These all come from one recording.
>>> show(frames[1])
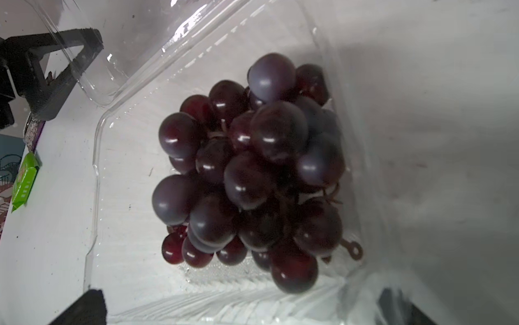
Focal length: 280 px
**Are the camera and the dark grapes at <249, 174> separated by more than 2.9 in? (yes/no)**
yes

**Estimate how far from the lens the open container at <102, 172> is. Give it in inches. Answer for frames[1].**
11.6 in

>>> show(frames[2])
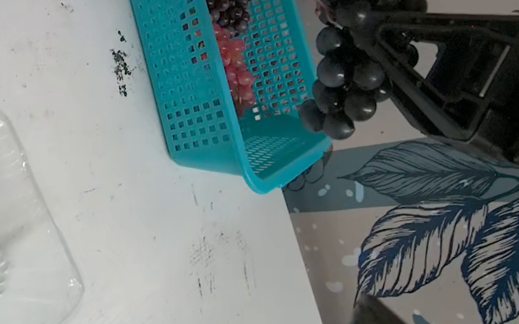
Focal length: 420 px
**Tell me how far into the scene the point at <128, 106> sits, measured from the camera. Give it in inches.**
16.0 in

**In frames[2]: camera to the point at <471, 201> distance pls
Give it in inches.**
25.1 in

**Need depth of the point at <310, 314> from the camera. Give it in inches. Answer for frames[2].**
27.3 in

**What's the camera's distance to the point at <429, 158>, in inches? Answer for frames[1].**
4.8 in

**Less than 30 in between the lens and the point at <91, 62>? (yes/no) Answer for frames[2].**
yes

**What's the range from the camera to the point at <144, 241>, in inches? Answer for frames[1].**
9.1 in

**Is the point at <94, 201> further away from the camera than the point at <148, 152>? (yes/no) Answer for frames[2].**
no

